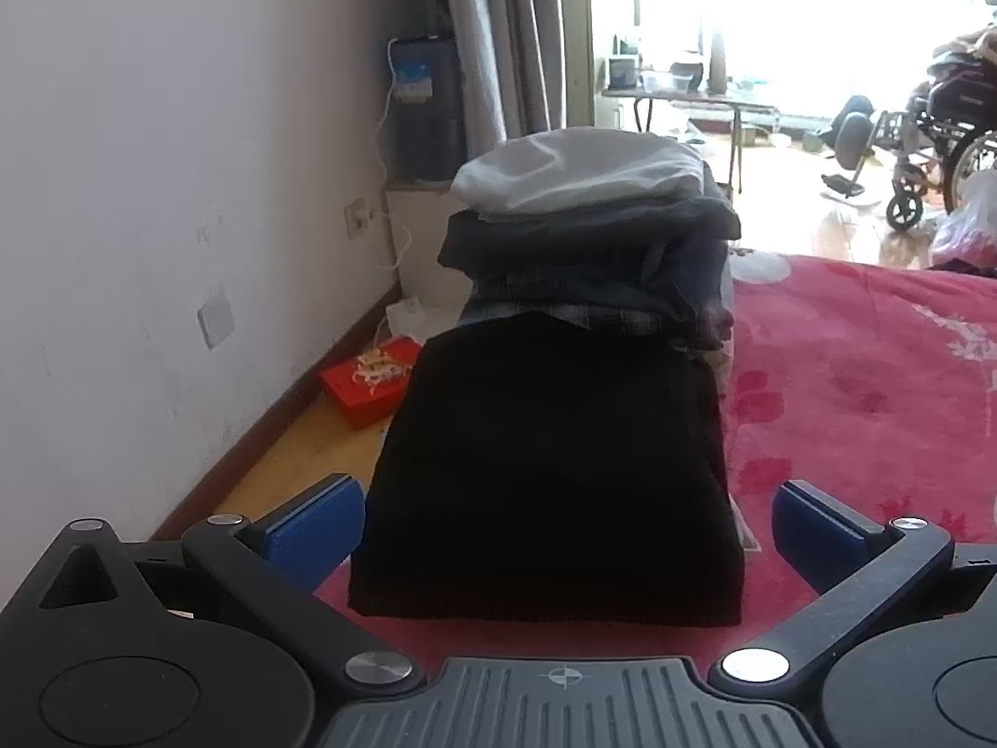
(1) will need to grip the black garment near (553, 465), how wide is it
(in inches)
Solution: about 8.6 in
(2) Which sits further from the lens, the black garment near (553, 465) or the red box near (368, 385)?
Solution: the red box
(3) Straight-line distance, the black garment near (553, 465) to the red box near (368, 385) in inches?
Solution: about 40.7 in
